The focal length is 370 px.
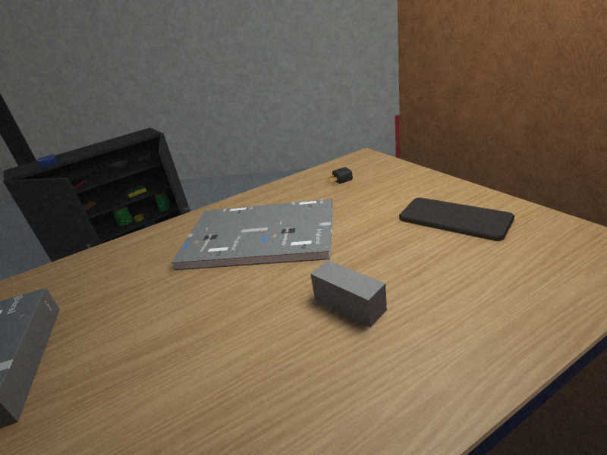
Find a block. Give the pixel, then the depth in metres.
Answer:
[350,292], 0.388 metres

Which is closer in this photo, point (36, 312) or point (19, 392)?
point (19, 392)

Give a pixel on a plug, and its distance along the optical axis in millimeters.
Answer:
(341, 175), 699 millimeters

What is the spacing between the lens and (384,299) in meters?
0.398

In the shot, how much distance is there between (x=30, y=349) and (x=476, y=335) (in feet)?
1.545

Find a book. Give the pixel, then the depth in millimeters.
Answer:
[259,236], 560 millimeters

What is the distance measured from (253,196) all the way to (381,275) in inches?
13.53

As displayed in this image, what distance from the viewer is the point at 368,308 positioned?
1.244 ft

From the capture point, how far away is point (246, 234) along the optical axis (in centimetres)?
56.9

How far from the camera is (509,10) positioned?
58.9 centimetres

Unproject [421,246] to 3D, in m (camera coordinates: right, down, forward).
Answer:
(0.158, 0.026, 0.500)

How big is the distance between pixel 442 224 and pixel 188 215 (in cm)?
44.1

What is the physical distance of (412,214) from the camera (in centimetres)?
55.8

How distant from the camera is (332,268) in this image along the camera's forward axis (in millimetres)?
425

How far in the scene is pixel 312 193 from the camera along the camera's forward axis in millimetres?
692

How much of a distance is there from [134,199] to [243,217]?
1667 mm

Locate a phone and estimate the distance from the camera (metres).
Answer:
[458,218], 0.530 metres

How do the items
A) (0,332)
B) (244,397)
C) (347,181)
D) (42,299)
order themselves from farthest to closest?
(347,181)
(42,299)
(0,332)
(244,397)

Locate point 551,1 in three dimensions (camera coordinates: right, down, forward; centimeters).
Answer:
(35.6, -32.4, 53.6)

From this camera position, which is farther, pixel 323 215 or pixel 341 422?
pixel 323 215

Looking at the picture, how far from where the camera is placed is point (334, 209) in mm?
626
